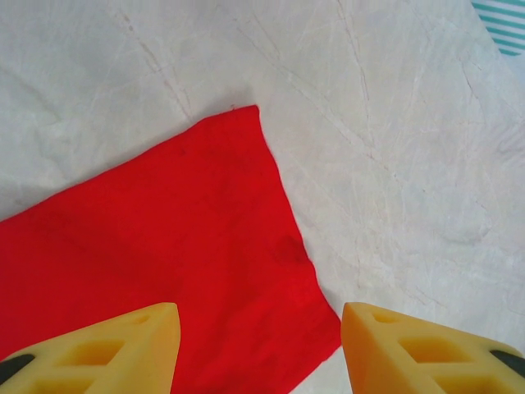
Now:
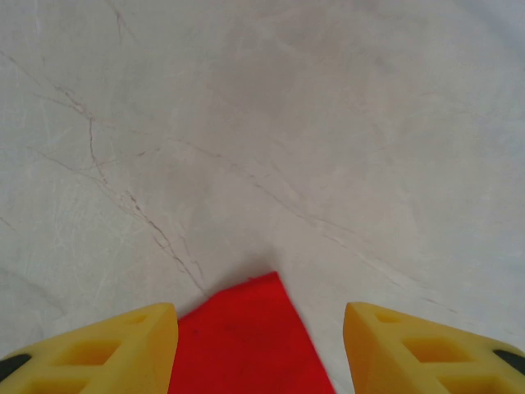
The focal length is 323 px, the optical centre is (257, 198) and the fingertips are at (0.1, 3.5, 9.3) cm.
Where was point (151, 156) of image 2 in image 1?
out of view
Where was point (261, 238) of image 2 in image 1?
[240, 77]
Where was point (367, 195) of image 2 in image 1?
[328, 58]
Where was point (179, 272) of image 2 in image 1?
[168, 97]
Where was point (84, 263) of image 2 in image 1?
[78, 72]
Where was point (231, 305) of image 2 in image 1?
[214, 131]
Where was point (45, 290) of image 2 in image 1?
[40, 94]
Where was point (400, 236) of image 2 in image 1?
[352, 99]
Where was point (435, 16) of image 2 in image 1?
out of view
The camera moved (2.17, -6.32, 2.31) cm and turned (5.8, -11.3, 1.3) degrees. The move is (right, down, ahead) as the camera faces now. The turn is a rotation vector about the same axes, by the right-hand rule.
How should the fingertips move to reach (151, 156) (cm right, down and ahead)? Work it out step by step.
In image 1: out of view, so can't triangulate
Depth by eye ≈ 13.4 cm
Right of the camera = (x − centre x) × depth / focal length = (151 − 257) × 13.4 / 323 = -4.4 cm
Down from the camera = (y − centre y) × depth / focal length = (156 − 198) × 13.4 / 323 = -1.7 cm
Offset = (right, down, depth) − fingertips = (-4.4, -1.7, 13.4) − (0.1, 3.5, 9.3) = (-4.5, -5.2, 4.1) cm
Between the fingers? no
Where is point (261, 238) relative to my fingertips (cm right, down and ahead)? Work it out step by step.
In image 1: (240, 77)
Lens distortion: small
Corrected for the turn = (240, 77) rotated by (-5.8, 11.3, -1.3) degrees = (301, 112)
Disparity in y = 112 − 238 = -126 px
Pixels from centre = 112 − 198 = -86 px
Depth = (focal length × move down − pixels from centre × move ahead) / disparity = (323 × (-6.32) − (-86) × 2.31) / (-126) = (-2041.36 − (-198.66)) / (-126) = -1842.7 / (-126) = 14.6 cm
Right of the camera = (x − centre x) × depth / focal length = (261 − 257) × 14.6 / 323 = 0.2 cm
Down from the camera = (y − centre y) × depth / focal length = (238 − 198) × 14.6 / 323 = 1.8 cm
Offset = (right, down, depth) − fingertips = (0.2, 1.8, 14.6) − (0.1, 3.5, 9.3) = (0.1, -1.7, 5.3) cm
Between the fingers? no
